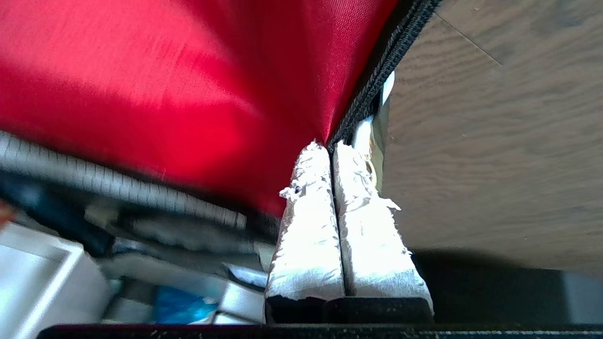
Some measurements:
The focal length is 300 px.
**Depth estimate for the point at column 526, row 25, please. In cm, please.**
20.1 cm

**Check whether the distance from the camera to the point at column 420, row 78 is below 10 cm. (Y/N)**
N

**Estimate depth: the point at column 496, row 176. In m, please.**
0.332 m

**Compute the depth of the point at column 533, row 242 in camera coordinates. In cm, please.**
42.9 cm

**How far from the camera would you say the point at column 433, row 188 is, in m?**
0.376 m

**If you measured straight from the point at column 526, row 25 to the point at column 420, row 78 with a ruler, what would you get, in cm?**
7.6 cm

